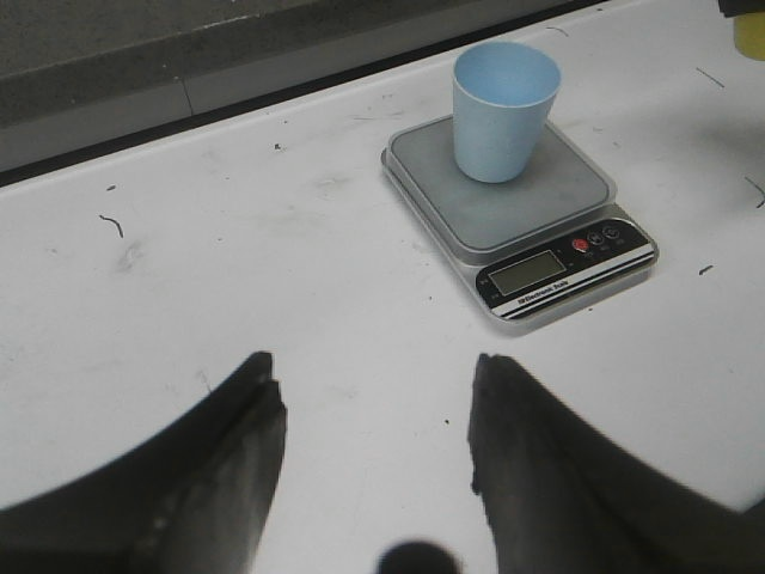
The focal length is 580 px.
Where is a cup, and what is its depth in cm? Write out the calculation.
Pixel: (506, 83)
Edges: (506, 42), (506, 179)
Size in pixels = 179 - 42 = 137 px
Actual size ~ 9.9 cm
Depth = focal length * actual size / size in pixels = 580 * 9.9 / 137 = 41.9 cm
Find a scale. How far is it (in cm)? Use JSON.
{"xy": [540, 244], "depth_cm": 43.7}
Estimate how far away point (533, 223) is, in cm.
43.4
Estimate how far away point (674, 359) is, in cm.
40.4
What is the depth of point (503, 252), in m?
0.426
